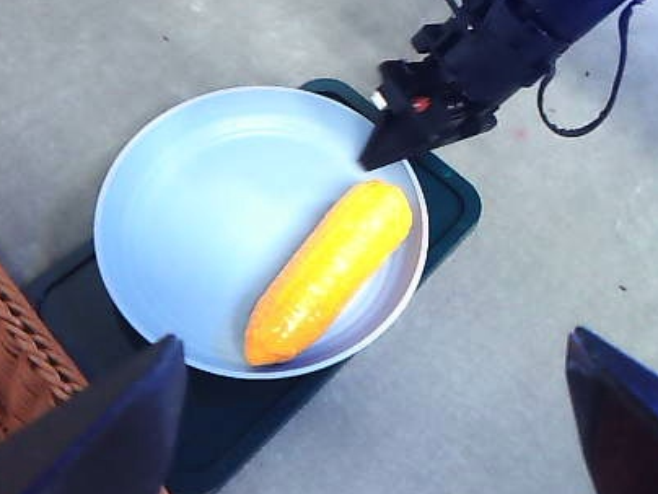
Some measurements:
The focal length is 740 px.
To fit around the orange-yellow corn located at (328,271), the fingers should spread 1.8 in.
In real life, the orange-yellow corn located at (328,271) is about 5.6 in long.
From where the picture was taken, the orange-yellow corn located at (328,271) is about 17.4 in away.
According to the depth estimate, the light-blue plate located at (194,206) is 19.3 in from the camera.
